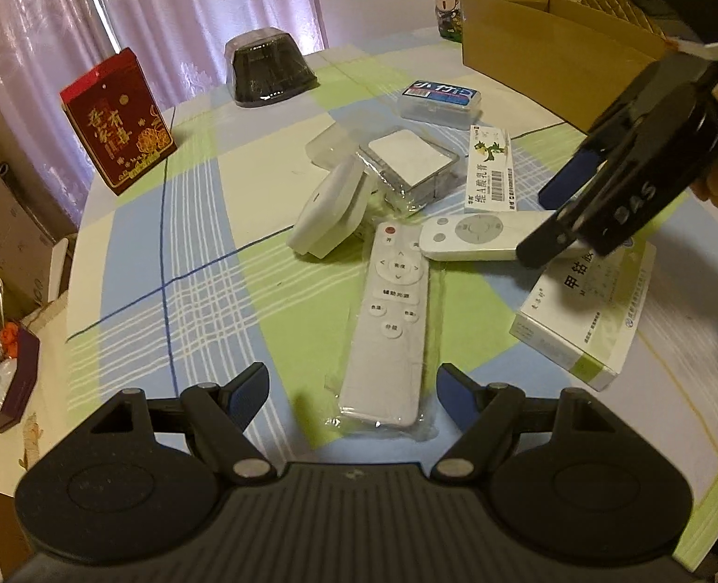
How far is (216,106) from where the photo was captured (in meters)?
0.46

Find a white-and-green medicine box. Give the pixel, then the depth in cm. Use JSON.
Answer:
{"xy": [590, 313], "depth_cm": 16.8}

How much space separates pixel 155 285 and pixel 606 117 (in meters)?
0.36

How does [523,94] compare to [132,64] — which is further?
[523,94]

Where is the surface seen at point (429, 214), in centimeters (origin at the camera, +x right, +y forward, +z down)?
(5.5, 26.5, -6.0)

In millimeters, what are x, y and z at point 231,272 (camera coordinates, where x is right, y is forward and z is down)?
(-100, 258, -15)

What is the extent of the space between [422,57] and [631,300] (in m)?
0.51

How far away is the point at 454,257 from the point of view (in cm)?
21.5

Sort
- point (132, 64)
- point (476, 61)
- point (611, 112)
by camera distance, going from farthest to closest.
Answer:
point (476, 61)
point (132, 64)
point (611, 112)

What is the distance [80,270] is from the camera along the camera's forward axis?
293 mm

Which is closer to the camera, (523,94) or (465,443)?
(465,443)

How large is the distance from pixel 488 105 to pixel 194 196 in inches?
14.02

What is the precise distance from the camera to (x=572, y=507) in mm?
44

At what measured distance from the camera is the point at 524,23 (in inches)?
11.31

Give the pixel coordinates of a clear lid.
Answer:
[268,68]

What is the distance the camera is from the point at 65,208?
111.9 centimetres

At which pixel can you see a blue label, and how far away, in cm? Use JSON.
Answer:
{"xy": [440, 95], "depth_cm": 32.3}

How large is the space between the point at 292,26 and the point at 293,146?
1.22 metres

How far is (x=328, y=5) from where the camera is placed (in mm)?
1004

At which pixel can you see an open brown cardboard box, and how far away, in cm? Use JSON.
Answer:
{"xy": [548, 37], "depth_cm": 27.2}

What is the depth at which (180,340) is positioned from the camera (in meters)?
0.23

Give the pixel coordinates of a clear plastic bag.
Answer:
(392, 326)
